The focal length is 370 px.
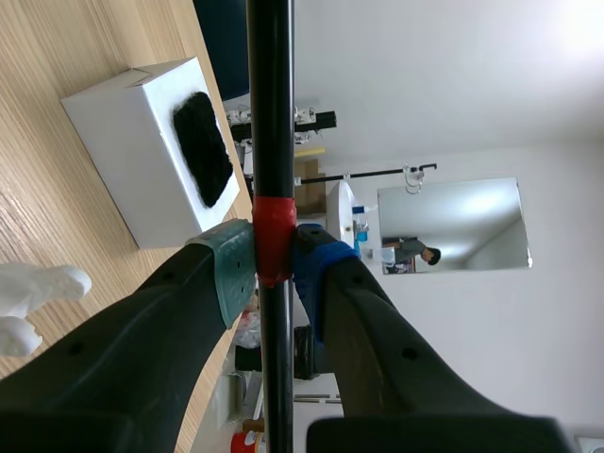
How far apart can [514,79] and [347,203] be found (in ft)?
3.689

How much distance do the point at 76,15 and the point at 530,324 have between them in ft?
8.410

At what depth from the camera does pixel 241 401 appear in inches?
89.15

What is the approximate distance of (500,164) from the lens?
2.453 metres

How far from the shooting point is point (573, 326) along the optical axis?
2.144 meters

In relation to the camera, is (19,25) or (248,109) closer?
(19,25)

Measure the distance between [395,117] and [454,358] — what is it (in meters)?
1.506

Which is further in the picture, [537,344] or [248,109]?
[537,344]

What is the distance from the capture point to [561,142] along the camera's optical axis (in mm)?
2384

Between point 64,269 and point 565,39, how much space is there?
197.2cm

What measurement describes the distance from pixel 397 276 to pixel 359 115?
1.079 meters

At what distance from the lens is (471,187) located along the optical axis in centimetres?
248.6

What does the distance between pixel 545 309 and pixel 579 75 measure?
1316 millimetres

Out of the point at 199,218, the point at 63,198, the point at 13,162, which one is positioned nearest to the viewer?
the point at 13,162

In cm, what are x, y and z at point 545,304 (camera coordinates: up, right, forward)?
(-48.4, 143.5, 220.9)

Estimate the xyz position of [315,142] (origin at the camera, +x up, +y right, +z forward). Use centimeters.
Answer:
(53.5, 5.1, 240.5)

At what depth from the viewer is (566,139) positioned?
2330 millimetres

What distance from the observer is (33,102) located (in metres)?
0.275

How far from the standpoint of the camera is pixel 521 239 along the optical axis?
234.3 cm

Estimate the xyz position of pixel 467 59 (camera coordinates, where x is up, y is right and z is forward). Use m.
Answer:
(0.745, 0.724, 1.657)

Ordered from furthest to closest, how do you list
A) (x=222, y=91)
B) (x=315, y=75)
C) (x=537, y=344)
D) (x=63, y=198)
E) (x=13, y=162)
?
(x=537, y=344), (x=315, y=75), (x=222, y=91), (x=63, y=198), (x=13, y=162)

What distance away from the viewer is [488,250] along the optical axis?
2392 millimetres

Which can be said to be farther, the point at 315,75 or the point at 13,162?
the point at 315,75
